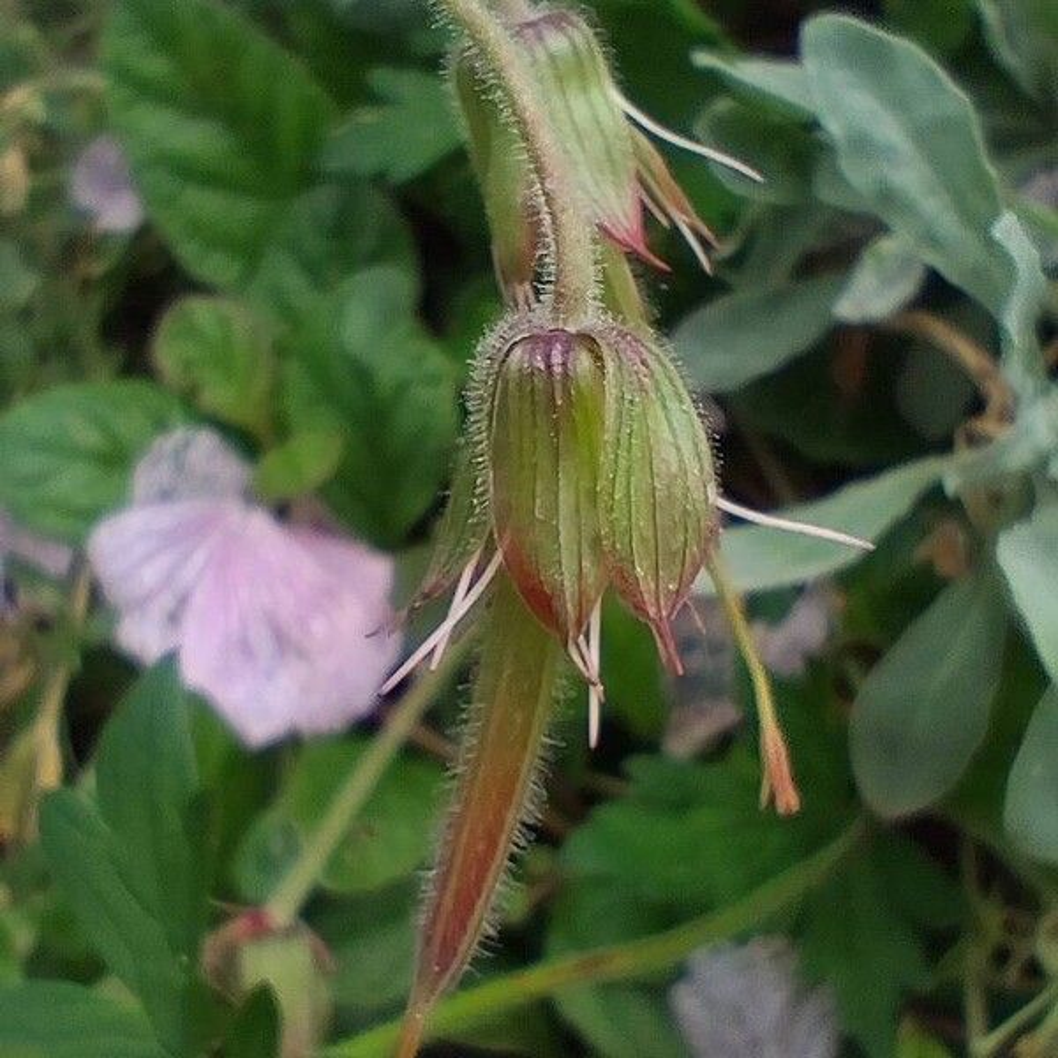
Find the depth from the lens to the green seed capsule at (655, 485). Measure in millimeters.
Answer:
86mm
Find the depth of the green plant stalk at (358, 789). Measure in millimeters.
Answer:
115mm
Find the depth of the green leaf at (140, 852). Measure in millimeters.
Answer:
100mm
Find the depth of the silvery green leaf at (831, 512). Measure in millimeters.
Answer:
109mm
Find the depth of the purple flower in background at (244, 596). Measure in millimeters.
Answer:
122mm
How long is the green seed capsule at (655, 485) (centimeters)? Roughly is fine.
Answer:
1cm
